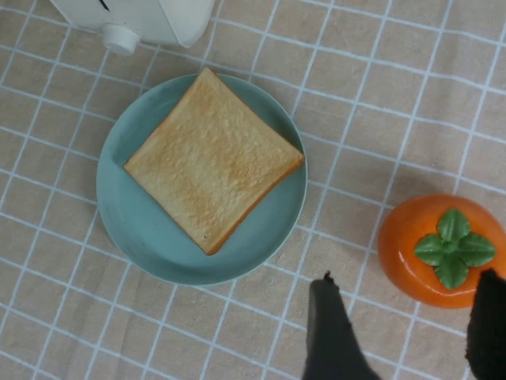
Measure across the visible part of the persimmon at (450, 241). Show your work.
Physical size: about 8.1 cm
Edge pixels: (396, 286), (488, 211)
Size in pixels = sqrt((488 - 396)^2 + (286 - 211)^2) = 119 px
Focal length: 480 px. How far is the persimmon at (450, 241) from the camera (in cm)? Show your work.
Distance from the camera = focal length * physical size / size in pixels = 480 * 8.1 / 119 = 32.7 cm
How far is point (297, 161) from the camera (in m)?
0.385
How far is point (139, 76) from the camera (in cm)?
45.9
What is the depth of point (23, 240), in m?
0.458
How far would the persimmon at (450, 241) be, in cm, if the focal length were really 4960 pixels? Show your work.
Distance from the camera = focal length * physical size / size in pixels = 4960 * 8.1 / 119 = 337.6 cm
